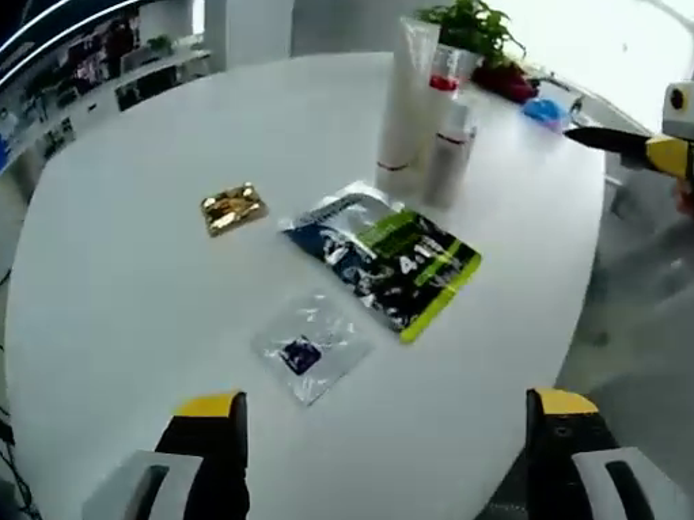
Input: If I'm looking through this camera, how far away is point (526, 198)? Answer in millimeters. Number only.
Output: 330
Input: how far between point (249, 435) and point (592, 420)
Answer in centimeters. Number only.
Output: 17.8
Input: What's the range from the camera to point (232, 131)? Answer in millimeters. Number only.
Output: 419
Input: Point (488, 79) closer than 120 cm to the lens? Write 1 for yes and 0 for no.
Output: 1
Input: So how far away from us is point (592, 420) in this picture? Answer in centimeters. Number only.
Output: 5.8
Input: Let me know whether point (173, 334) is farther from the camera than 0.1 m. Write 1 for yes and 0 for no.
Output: 1
